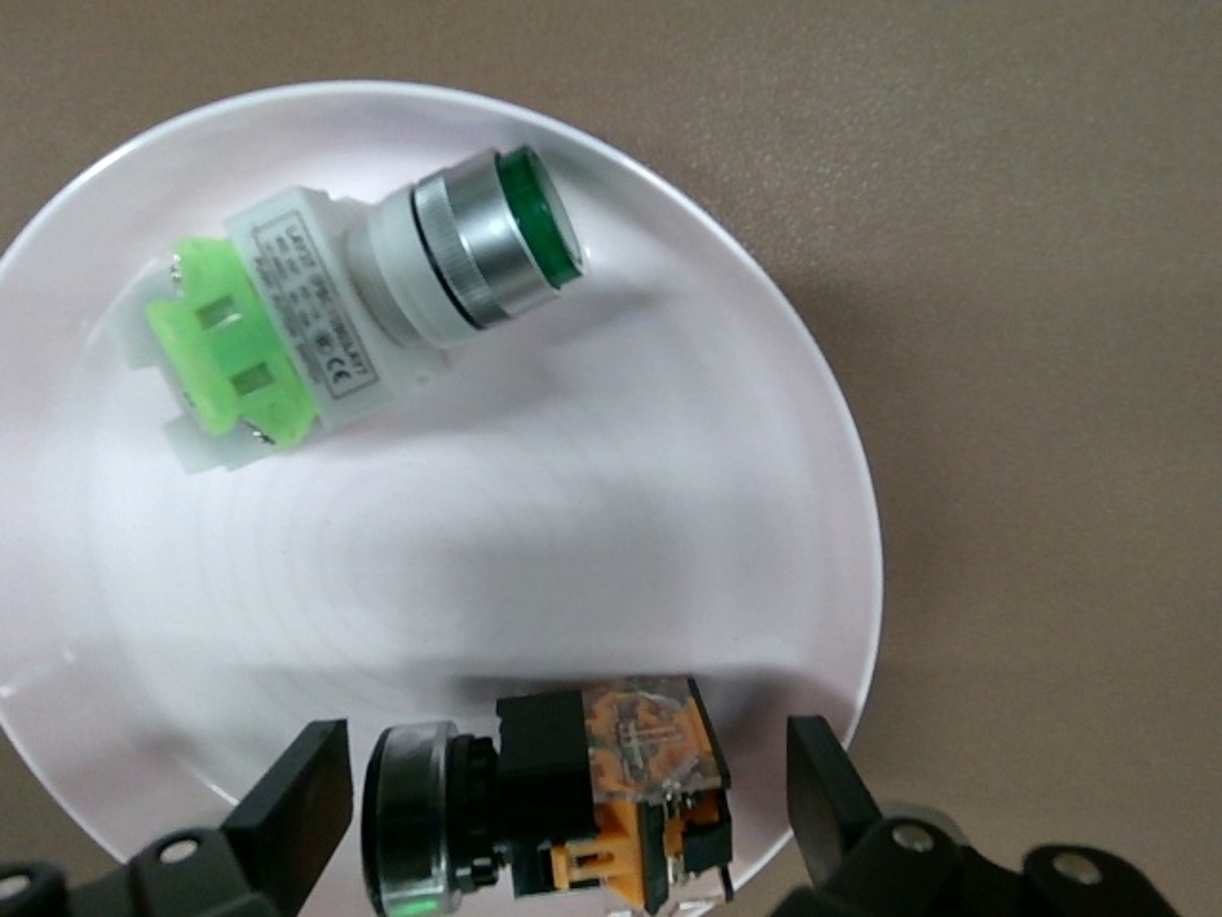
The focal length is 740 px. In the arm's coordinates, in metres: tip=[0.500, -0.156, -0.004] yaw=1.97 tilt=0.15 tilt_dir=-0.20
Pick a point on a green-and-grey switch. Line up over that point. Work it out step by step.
Green-and-grey switch: pixel (365, 306)
Where the gripper would land: (566, 730)
Gap right in the image ≈ -0.027 m
Gap up in the image ≈ 0.093 m
Image right, in the arm's axes = (cos(yaw), sin(yaw)) = (cos(1.97), sin(1.97)) = (-0.389, 0.921)
Image up, in the arm's axes = (-sin(yaw), cos(yaw)) = (-0.921, -0.389)
Move = gap right × image right + gap up × image up = -0.027 × (-0.389, 0.921) + 0.093 × (-0.921, -0.389) = (-0.075, -0.061) m
New position = tip + move = (0.500, -0.156) + (-0.075, -0.061) = (0.425, -0.217) m
Distance to move = √((-0.075)² + (-0.061)²) = 0.097 m
Lined up to begin with (within 0.02 m)? 0.097 ≥ 0.02, so no
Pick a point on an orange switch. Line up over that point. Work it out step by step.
Orange switch: pixel (583, 780)
Where the gripper would land: (566, 730)
Gap right in the image ≈ 0.007 m
Gap up in the image ≈ 0.007 m (as if seen from straight overhead; perspective puts the point's pixel below the landing spot)
Image right, in the arm's axes = (cos(yaw), sin(yaw)) = (cos(1.97), sin(1.97)) = (-0.389, 0.921)
Image up, in the arm's axes = (-sin(yaw), cos(yaw)) = (-0.921, -0.389)
Move = gap right × image right + gap up × image up = 0.007 × (-0.389, 0.921) + 0.007 × (-0.921, -0.389) = (-0.009, 0.004) m
New position = tip + move = (0.500, -0.156) + (-0.009, 0.004) = (0.491, -0.152) m
Distance to move = √((-0.009)² + 0.004²) = 0.010 m
Lined up to begin with (within 0.02 m)? 0.010 < 0.02, so yes
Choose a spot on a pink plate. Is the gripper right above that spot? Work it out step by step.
Pink plate: pixel (573, 554)
Where the gripper would land: (566, 730)
Gap right in the image ≈ 0.002 m
Gap up in the image ≈ 0.040 m
Image right, in the arm's axes = (cos(yaw), sin(yaw)) = (cos(1.97), sin(1.97)) = (-0.389, 0.921)
Image up, in the arm's axes = (-sin(yaw), cos(yaw)) = (-0.921, -0.389)
Move = gap right × image right + gap up × image up = 0.002 × (-0.389, 0.921) + 0.040 × (-0.921, -0.389) = (-0.038, -0.014) m
New position = tip + move = (0.500, -0.156) + (-0.038, -0.014) = (0.462, -0.170) m
Distance to move = √((-0.038)² + (-0.014)²) = 0.040 m
Lined up (within 0.02 m)? 0.040 ≥ 0.02, so no
